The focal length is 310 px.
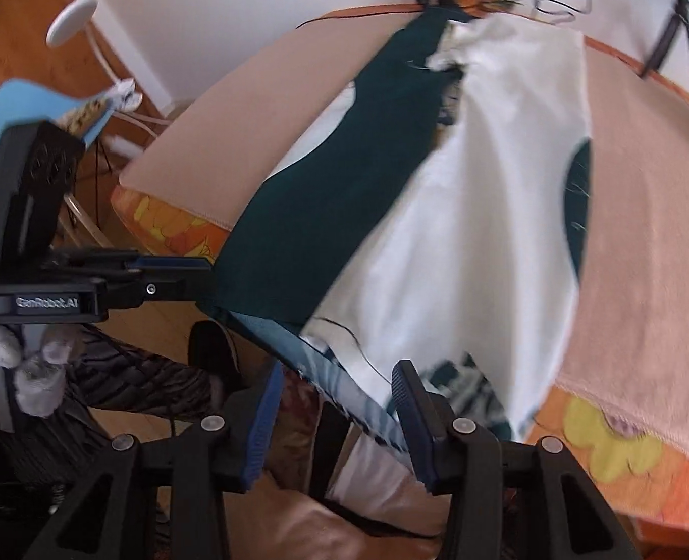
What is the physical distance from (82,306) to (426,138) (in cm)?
23.5

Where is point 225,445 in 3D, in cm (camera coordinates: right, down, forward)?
(-3.0, 4.2, 6.8)

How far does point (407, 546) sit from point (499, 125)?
0.432 meters

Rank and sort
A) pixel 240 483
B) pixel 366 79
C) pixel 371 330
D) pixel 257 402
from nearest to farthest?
pixel 240 483
pixel 257 402
pixel 371 330
pixel 366 79

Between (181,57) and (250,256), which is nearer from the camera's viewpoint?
(250,256)

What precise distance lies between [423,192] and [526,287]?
0.268ft

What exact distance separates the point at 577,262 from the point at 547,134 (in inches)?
4.28

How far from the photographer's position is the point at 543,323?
133 mm

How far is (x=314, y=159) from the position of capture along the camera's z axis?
0.224 meters

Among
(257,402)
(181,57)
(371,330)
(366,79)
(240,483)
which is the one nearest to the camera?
(240,483)

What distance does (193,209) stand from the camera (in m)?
0.257

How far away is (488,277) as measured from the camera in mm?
151

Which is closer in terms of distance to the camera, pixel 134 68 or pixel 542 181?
pixel 542 181

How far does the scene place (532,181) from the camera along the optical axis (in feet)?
0.548

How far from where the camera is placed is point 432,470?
0.212 feet

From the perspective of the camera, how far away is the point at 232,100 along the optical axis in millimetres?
346

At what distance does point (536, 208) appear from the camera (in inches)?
6.25

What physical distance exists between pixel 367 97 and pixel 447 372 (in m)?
0.236

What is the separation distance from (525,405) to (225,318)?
0.170 meters

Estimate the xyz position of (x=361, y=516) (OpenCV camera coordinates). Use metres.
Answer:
(0.024, 0.285, 0.299)

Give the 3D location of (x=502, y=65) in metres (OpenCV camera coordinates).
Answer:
(0.159, -0.213, 0.227)

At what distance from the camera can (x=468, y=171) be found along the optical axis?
0.182 m

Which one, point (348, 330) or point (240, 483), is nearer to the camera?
point (240, 483)
